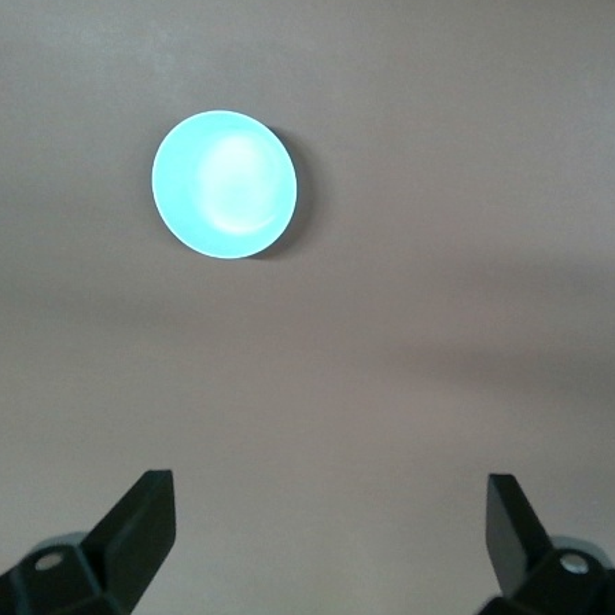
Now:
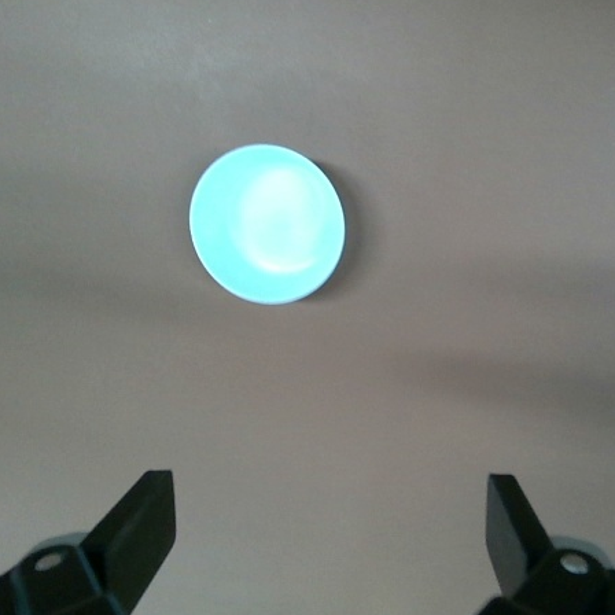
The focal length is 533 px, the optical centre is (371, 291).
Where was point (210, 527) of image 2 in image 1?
[186, 480]
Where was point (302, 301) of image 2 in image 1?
[260, 258]
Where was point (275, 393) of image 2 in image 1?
[241, 347]
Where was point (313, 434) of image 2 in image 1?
[279, 383]
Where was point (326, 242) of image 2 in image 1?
[279, 201]
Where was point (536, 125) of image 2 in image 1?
[465, 86]
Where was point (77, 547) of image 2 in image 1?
on the gripper
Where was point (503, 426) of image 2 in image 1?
[452, 364]
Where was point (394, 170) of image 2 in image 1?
[340, 132]
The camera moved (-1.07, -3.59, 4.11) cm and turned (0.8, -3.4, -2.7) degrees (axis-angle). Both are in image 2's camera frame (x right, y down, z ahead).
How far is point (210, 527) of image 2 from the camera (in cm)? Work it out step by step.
In image 1: (186, 480)
Lens distortion: small
Without the rotation = (186, 480) rotated by (-0.8, 3.4, 2.7) degrees = (211, 477)
Parallax in y = 477 − 527 = -50 px
Pixels from centre = 477 − 291 = 186 px
Depth = (focal length × move down − pixels from centre × move ahead) / parallax = (533 × (-3.59) − 186 × 4.11) / (-50) = (-1913.47 − 764.46) / (-50) = -2677.93 / (-50) = 53.6 cm
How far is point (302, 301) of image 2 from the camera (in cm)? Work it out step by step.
In image 1: (260, 258)
Lens distortion: small
Without the rotation = (260, 258) rotated by (-0.8, 3.4, 2.7) degrees = (294, 261)
Parallax in y = 261 − 301 = -40 px
Pixels from centre = 261 − 291 = -30 px
Depth = (focal length × move down − pixels from centre × move ahead) / parallax = (533 × (-3.59) − (-30) × 4.11) / (-40) = (-1913.47 − (-123.3)) / (-40) = -1790.17 / (-40) = 44.8 cm
